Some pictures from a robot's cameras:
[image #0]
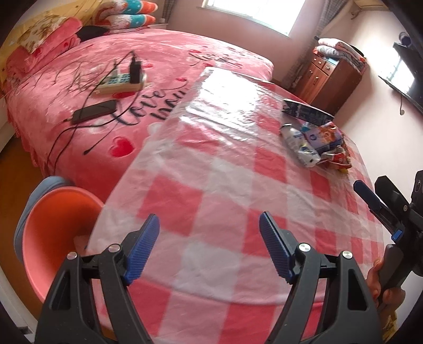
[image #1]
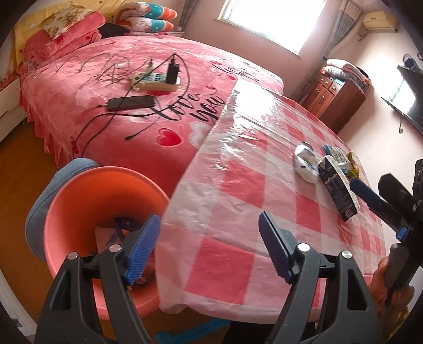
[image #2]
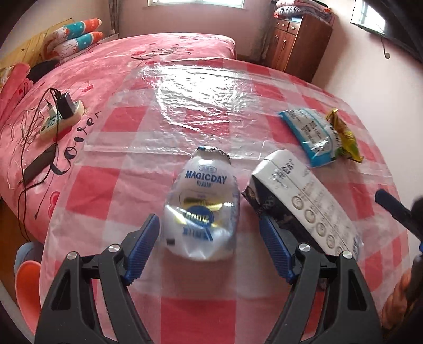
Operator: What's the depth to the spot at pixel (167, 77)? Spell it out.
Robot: twenty-six centimetres
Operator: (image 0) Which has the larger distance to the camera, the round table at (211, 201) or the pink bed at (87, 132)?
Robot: the pink bed
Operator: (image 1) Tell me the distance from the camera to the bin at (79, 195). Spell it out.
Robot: twenty centimetres
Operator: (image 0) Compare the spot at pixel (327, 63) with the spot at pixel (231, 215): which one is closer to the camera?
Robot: the spot at pixel (231, 215)
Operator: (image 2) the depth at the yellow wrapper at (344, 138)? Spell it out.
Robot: eighteen centimetres
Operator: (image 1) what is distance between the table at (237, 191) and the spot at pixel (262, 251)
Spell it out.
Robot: eight centimetres
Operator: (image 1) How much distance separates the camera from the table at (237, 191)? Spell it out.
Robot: nineteen centimetres
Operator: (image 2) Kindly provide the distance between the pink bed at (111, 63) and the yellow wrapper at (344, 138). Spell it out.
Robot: ninety-two centimetres
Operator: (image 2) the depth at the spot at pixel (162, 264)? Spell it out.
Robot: eleven centimetres
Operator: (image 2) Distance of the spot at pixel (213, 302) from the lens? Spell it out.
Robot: nine centimetres
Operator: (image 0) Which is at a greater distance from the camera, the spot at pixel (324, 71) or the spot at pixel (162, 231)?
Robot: the spot at pixel (324, 71)
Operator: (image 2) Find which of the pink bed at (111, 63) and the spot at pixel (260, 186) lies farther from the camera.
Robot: the pink bed at (111, 63)
